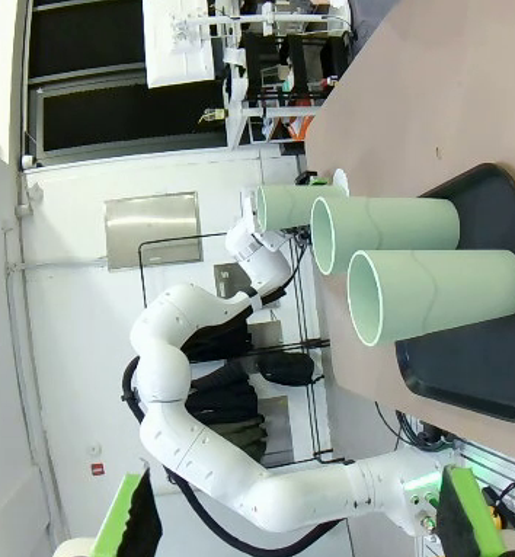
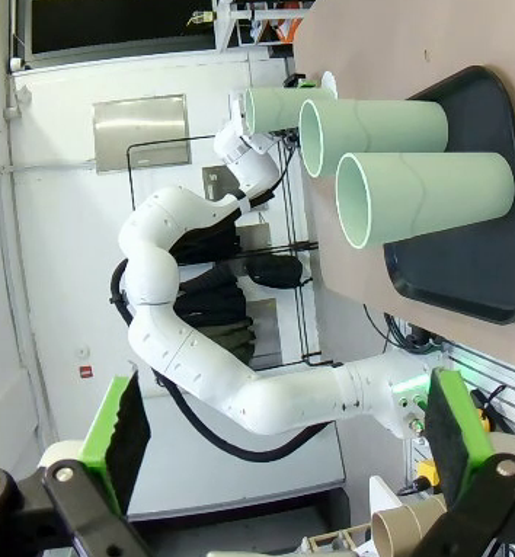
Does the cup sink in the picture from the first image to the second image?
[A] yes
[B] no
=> [B] no
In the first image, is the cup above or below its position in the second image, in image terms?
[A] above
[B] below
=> [B] below
